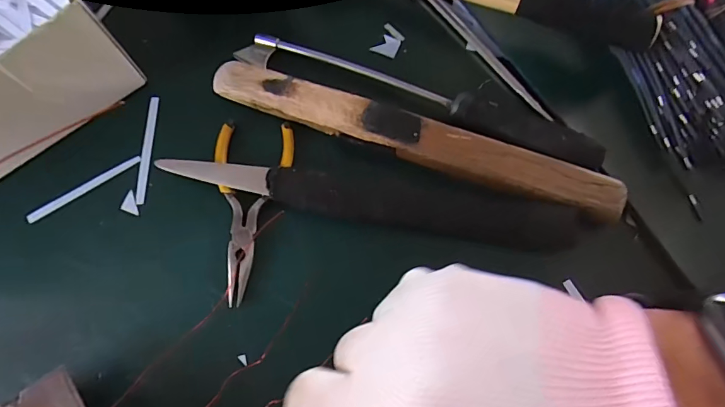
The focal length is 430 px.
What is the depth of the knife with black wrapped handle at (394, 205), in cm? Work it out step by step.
Edges: (154, 161), (580, 234)
Real span across the view ≈ 27.7 cm
Apparent span = √((580 − 154)² + (234 − 161)²) = 432 px
Depth = focal length × real span / apparent span = 430 × 27.7 / 432 = 27.6 cm
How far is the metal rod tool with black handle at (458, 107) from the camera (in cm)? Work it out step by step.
Edges: (252, 39), (604, 158)
Real span across the view ≈ 25.7 cm
Apparent span = √((604 − 252)² + (158 − 39)²) = 372 px
Depth = focal length × real span / apparent span = 430 × 25.7 / 372 = 29.7 cm
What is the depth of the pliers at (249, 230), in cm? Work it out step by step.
Edges: (229, 123), (232, 307)
Real span across the view ≈ 12.0 cm
Apparent span = √((232 − 229)² + (307 − 123)²) = 184 px
Depth = focal length × real span / apparent span = 430 × 12.0 / 184 = 28.0 cm
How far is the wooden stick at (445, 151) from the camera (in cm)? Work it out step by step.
Edges: (213, 74), (625, 207)
Real span across the view ≈ 28.4 cm
Apparent span = √((625 − 213)² + (207 − 74)²) = 433 px
Depth = focal length × real span / apparent span = 430 × 28.4 / 433 = 28.2 cm
